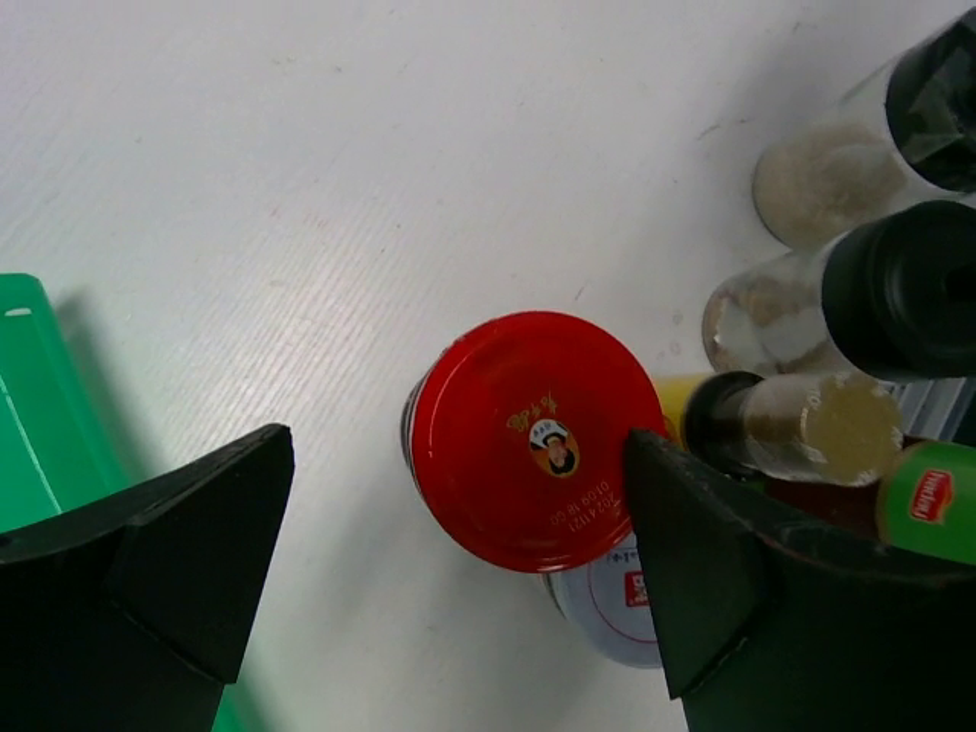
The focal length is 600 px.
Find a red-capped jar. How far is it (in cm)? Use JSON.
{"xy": [523, 412], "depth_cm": 14.9}
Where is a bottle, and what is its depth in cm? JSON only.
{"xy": [892, 148], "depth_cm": 23.0}
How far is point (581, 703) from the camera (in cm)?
27.9
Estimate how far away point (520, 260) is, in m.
0.292
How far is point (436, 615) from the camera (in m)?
0.273
